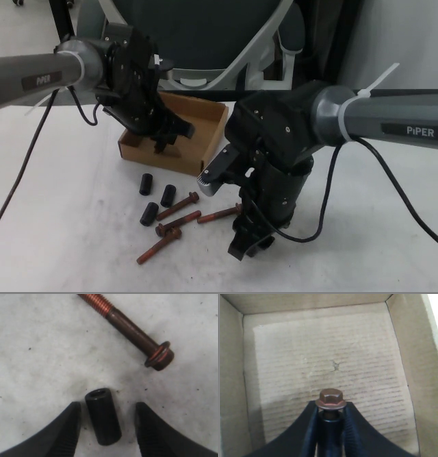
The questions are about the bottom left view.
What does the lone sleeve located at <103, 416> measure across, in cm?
1.8 centimetres
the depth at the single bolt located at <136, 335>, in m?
0.103 metres
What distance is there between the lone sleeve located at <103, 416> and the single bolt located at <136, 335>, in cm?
5.7 centimetres
